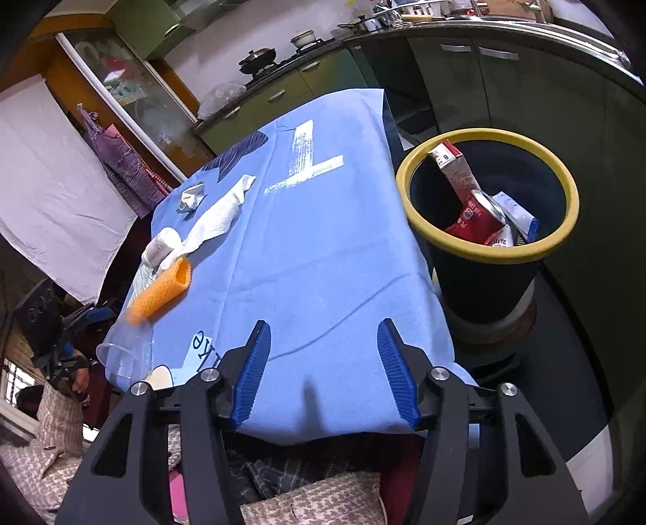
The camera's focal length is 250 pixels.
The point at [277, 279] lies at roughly two hundred twenty-two millimetres from the camera.
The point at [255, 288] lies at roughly two hundred thirty millimetres from the camera.
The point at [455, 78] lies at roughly five hundred fifty-seven millimetres from the camera.
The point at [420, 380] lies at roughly seventy-three millimetres from the camera.
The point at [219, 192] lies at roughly four hundred forty-three millimetres from the camera.
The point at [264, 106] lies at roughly one thousand four hundred eighty-seven millimetres from the camera.
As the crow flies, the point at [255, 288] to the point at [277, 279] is twenty-five millimetres.
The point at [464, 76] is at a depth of five hundred seven millimetres.
